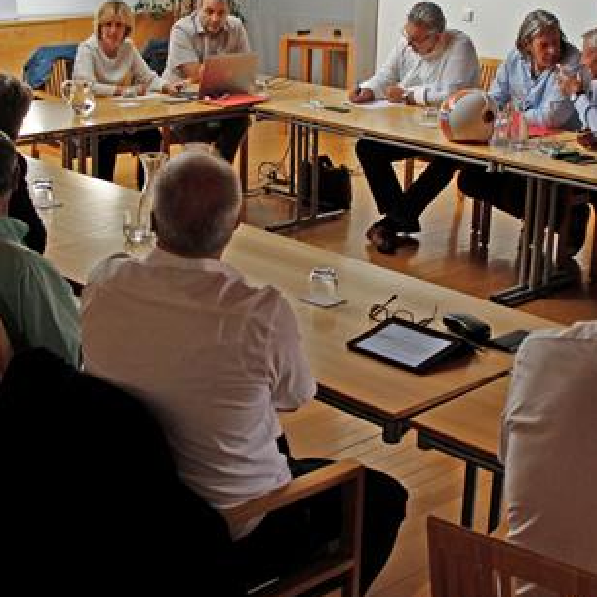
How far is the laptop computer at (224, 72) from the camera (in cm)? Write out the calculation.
Edge pixels: (199, 74), (256, 74)
True span ≈ 30.3 cm
Apparent span = 256 - 199 = 57 px
Focal length ≈ 1310 px
Distance = focal length * true span / apparent span = 1310 * 30.3 / 57 = 696.4 cm
